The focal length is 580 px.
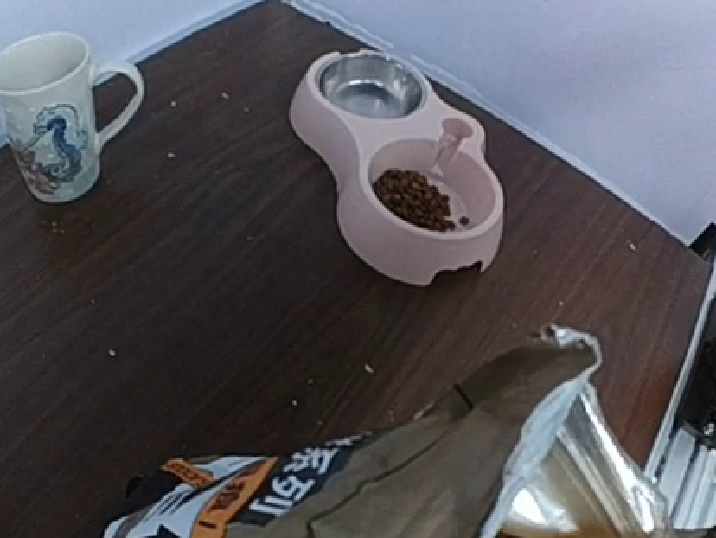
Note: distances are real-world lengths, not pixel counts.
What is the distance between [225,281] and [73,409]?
0.166 metres

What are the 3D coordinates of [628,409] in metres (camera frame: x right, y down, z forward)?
(0.247, 0.123, 0.479)

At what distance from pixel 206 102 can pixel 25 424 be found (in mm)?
395

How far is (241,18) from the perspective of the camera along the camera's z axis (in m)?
0.746

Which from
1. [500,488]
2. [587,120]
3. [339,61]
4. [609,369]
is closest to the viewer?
[500,488]

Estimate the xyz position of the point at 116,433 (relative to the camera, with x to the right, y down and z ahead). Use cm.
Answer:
(-18.0, 11.7, 39.2)

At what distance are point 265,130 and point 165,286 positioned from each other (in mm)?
219

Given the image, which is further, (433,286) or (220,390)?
(433,286)

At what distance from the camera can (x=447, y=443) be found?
0.357ft

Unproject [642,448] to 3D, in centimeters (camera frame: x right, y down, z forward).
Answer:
(25.4, 15.5, 45.6)

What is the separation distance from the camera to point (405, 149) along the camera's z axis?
1.851ft

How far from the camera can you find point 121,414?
1.317 ft

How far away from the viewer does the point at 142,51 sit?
67.3cm

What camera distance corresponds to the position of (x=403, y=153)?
1.855 ft

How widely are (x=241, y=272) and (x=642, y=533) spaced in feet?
1.355

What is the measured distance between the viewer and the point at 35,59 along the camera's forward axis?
448mm

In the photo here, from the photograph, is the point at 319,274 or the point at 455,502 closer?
the point at 455,502

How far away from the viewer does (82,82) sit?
0.433 metres

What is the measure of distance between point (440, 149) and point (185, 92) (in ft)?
0.971

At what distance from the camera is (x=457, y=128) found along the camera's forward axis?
58.5 centimetres

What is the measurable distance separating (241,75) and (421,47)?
260mm

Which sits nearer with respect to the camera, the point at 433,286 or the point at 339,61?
the point at 433,286

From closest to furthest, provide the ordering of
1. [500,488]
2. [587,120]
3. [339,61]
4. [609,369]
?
[500,488], [609,369], [339,61], [587,120]
